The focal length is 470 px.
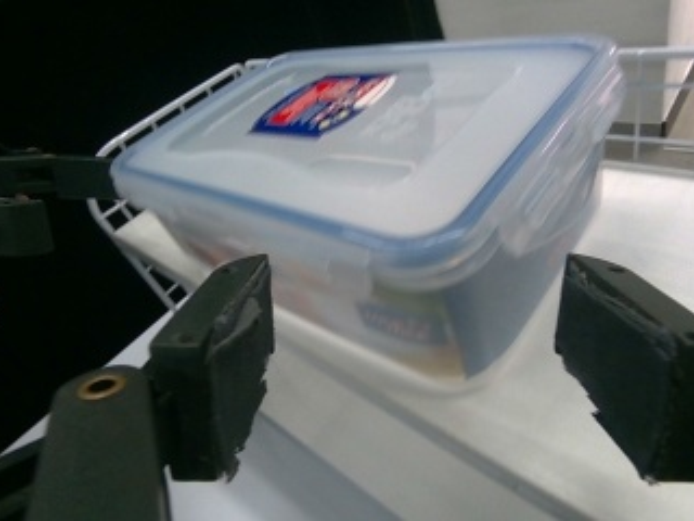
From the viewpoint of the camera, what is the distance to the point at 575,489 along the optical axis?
120 mm

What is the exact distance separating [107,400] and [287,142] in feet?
0.401

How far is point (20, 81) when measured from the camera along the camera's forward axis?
38.30 inches

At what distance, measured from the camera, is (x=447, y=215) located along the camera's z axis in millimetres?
113

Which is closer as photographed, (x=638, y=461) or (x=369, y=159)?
(x=638, y=461)

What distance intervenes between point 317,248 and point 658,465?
0.088 meters

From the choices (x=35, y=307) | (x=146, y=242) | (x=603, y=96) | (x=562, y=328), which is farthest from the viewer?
(x=35, y=307)

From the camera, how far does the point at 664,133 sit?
1480mm

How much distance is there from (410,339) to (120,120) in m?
1.181

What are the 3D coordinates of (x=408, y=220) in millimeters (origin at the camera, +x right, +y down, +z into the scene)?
(15, -10, 116)

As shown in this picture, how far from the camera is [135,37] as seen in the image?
1.104m

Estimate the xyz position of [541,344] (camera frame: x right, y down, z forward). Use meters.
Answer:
(0.065, 0.028, 0.153)

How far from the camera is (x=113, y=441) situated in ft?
0.196

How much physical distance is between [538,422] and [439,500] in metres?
0.205

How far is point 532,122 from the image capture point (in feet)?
0.431

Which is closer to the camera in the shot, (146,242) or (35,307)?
(146,242)

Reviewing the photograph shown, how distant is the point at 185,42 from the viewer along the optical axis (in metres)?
1.188

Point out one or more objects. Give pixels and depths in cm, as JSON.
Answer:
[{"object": "container", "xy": [384, 185], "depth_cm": 13.0}]
